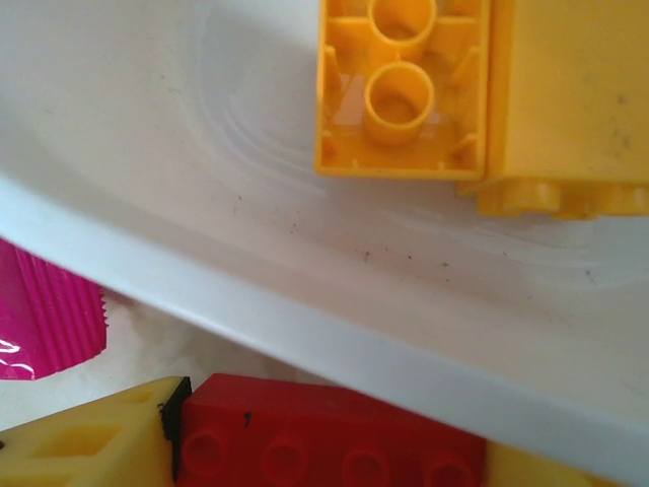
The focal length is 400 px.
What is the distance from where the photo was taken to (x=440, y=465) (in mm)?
74

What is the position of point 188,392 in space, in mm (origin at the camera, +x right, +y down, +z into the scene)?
(-32, 33, 92)

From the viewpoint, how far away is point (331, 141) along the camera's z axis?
0.263 feet

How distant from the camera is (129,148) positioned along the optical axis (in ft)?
0.33

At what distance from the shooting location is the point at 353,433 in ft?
0.25

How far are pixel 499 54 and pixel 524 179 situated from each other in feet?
0.07

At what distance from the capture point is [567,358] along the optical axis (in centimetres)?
9.4

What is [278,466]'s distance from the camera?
7.7 centimetres

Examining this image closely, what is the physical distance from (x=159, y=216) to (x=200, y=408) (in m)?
0.05

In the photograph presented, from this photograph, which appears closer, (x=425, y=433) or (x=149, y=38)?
(x=425, y=433)

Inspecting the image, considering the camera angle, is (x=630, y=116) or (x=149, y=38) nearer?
(x=630, y=116)

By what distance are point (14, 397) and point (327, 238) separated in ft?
0.31

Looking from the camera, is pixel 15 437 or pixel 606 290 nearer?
pixel 15 437

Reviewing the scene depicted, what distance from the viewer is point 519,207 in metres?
0.07

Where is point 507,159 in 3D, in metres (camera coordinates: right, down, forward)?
(0.030, -0.014, 0.065)

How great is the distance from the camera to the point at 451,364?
1.39 inches

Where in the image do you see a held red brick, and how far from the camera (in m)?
[335,431], 0.078 m
